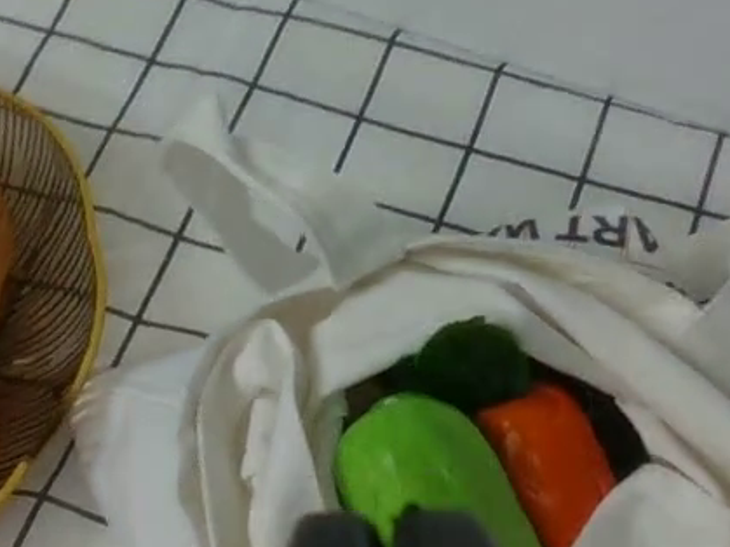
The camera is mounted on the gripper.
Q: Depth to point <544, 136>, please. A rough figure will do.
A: 66 centimeters
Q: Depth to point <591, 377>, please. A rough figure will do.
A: 48 centimeters
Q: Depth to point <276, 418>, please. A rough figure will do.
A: 46 centimeters
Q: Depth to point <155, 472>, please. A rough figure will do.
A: 50 centimeters
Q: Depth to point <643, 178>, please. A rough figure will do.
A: 65 centimeters
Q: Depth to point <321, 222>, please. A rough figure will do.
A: 49 centimeters
